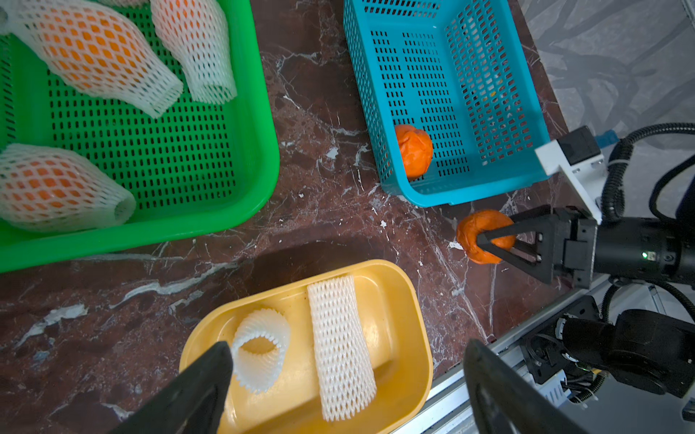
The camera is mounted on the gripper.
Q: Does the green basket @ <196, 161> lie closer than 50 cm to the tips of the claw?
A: yes
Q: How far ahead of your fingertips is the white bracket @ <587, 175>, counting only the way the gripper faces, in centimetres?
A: approx. 17.5 cm
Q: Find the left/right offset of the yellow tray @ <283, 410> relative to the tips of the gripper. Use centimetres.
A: left 7.2 cm
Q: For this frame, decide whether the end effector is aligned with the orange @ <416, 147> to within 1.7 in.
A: no
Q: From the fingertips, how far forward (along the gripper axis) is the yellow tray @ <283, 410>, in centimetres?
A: approx. 9.3 cm
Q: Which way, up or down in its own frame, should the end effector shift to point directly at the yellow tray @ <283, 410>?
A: down
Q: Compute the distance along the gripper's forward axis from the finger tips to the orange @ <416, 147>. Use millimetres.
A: approx. 256 mm
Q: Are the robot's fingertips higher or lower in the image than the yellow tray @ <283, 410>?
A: higher
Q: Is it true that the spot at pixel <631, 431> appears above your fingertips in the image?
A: no
